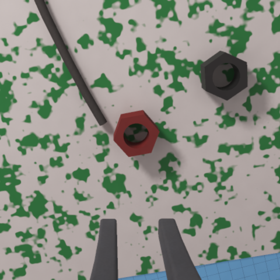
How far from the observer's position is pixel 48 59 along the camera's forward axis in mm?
268

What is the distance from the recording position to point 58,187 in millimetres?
292

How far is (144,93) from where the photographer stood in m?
0.277

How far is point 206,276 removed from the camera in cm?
31.7

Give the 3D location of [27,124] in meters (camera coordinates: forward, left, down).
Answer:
(0.279, 0.074, -0.010)

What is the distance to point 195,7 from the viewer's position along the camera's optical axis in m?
0.264

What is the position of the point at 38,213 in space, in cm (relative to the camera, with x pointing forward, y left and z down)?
(29.6, 7.1, 5.1)

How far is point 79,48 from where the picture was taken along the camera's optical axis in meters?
0.267

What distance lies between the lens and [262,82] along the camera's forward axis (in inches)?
11.01

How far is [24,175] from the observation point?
288mm

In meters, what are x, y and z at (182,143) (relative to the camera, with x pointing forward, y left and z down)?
(0.288, -0.028, 0.003)

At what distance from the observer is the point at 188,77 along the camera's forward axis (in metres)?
0.276

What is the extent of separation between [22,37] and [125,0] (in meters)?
0.068
